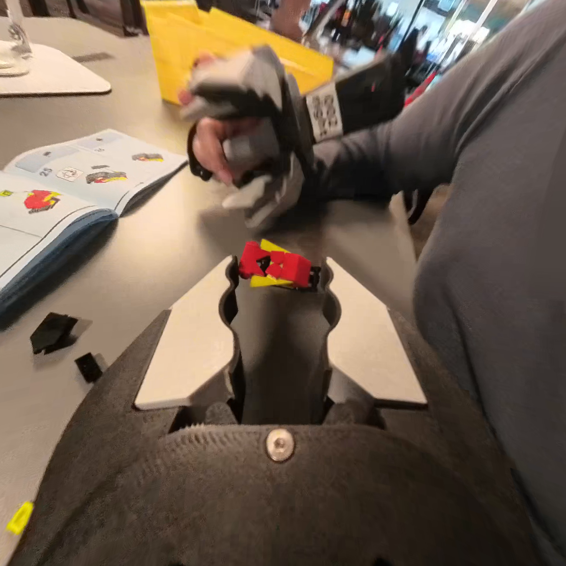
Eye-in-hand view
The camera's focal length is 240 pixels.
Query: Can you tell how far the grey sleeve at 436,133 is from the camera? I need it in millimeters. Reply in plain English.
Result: 267 millimeters from the camera.
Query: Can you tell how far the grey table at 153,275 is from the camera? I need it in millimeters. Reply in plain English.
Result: 188 millimeters from the camera.
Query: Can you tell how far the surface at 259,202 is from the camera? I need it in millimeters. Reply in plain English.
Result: 154 millimeters from the camera.
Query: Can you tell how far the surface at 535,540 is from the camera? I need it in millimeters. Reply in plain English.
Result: 149 millimeters from the camera.
